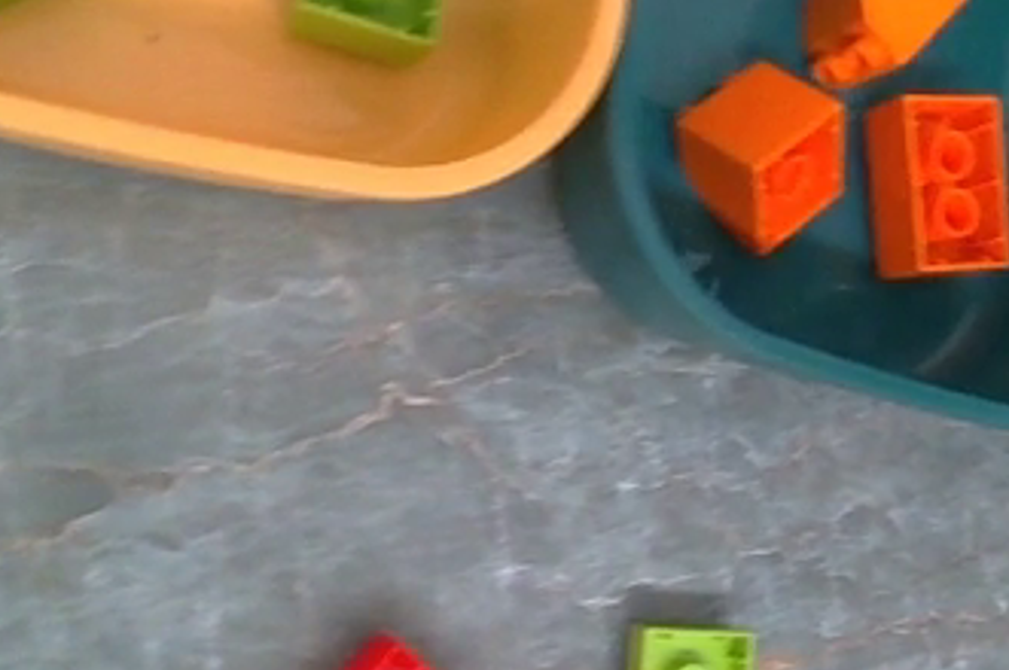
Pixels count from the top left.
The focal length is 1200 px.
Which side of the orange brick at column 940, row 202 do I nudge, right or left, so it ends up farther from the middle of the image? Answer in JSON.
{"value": "left"}
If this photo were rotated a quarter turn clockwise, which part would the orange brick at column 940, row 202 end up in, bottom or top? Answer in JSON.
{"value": "bottom"}
